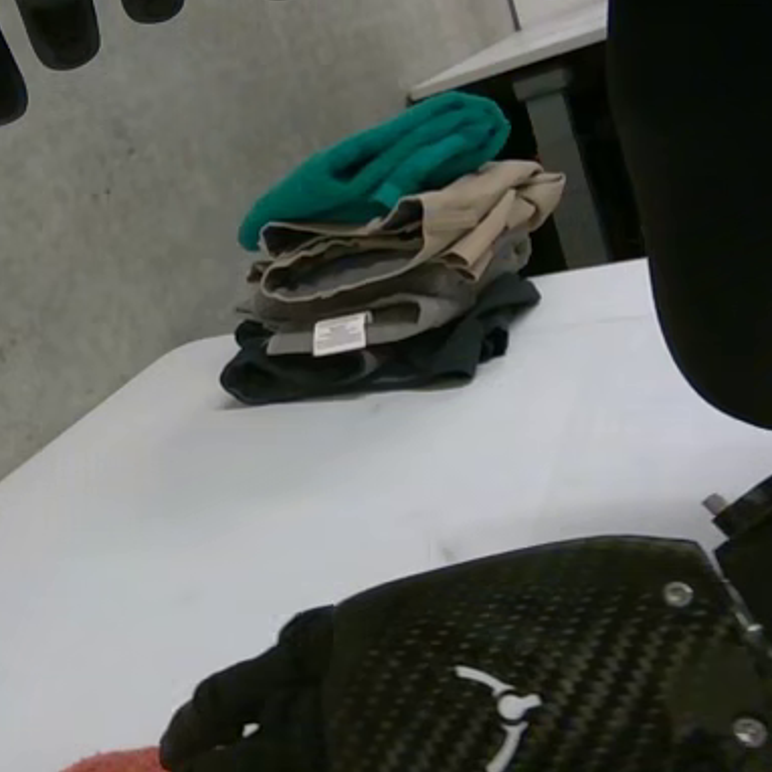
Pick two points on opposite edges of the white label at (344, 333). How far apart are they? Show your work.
Real size ~ 4.3 cm
Edge pixels: (313, 339), (365, 330)
Size in pixels = sqrt((365 - 313)**2 + (339 - 330)**2) = 53 px
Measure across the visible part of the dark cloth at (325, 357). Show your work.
Real size ~ 24.6 cm
Edge pixels: (222, 376), (508, 324)
Size in pixels = sqrt((508 - 222)**2 + (376 - 324)**2) = 291 px
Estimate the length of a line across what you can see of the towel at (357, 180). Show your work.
Real size ~ 24.4 cm
Edge pixels: (239, 239), (500, 111)
Size in pixels = sqrt((500 - 239)**2 + (239 - 111)**2) = 291 px
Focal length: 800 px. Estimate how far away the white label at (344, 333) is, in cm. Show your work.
Depth = focal length * real size / size in pixels = 800 * 4.3 / 53 = 64.9 cm
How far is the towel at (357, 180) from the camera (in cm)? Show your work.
Depth = focal length * real size / size in pixels = 800 * 24.4 / 291 = 67.1 cm
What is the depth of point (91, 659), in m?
0.432
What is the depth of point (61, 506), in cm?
65.2
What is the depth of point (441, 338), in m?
0.612
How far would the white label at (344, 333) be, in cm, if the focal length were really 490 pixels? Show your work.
Depth = focal length * real size / size in pixels = 490 * 4.3 / 53 = 39.8 cm
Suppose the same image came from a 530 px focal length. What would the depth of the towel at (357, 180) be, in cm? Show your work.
Depth = focal length * real size / size in pixels = 530 * 24.4 / 291 = 44.4 cm
